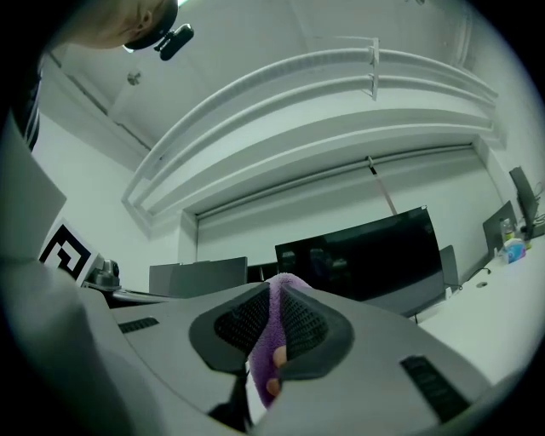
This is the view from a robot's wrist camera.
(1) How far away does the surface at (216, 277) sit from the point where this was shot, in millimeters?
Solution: 529 millimeters
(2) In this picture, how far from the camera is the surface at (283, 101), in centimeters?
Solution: 66.4 centimeters
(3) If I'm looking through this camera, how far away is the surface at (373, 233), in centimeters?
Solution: 40.2 centimeters
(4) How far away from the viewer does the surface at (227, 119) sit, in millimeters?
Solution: 745 millimeters
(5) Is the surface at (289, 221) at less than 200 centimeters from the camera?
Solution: yes
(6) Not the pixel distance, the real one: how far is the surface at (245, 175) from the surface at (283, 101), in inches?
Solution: 24.1 inches
